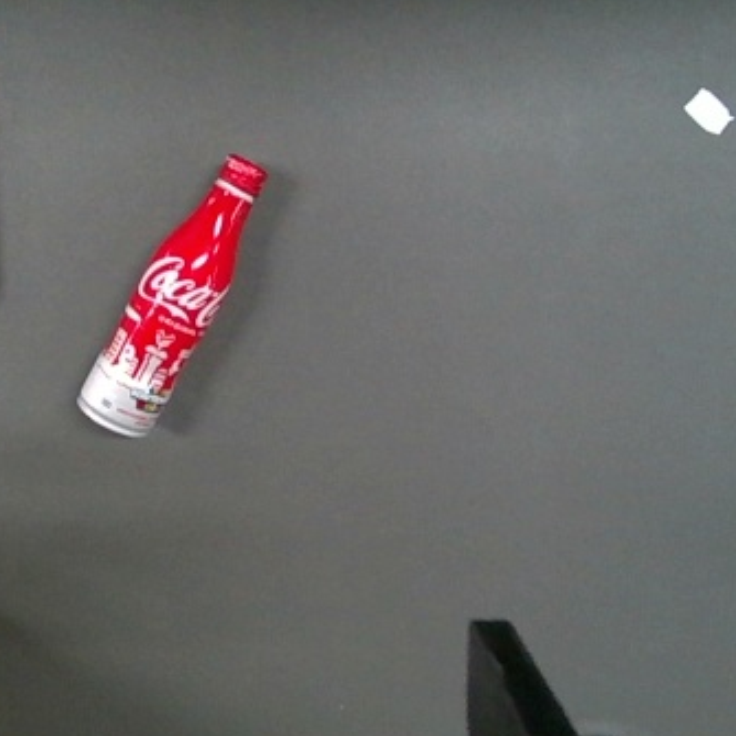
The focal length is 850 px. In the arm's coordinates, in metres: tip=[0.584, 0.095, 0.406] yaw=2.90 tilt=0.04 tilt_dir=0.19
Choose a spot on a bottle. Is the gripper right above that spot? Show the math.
Bottle: at (176, 299)
Going straight down, the gripper lands at: (274, 335)
Error right in the image ≈ -0.058 m
Error up in the image ≈ 0.029 m
Image right, in the arm's axes = (cos(yaw), sin(yaw)) = (cos(2.90), sin(2.90)) = (-0.971, 0.239)
Image up, in the arm's axes = (-sin(yaw), cos(yaw)) = (-0.239, -0.971)
Move = error right × image right + error up × image up = -0.058 × (-0.971, 0.239) + 0.029 × (-0.239, -0.971) = (0.049, -0.042) m
Target = tip + move = (0.584, 0.095) + (0.049, -0.042) = (0.633, 0.053) m
Distance to move = √(0.049² + (-0.042)²) = 0.065 m
Lined up (within 0.02 m)? 0.065 ≥ 0.02, so no
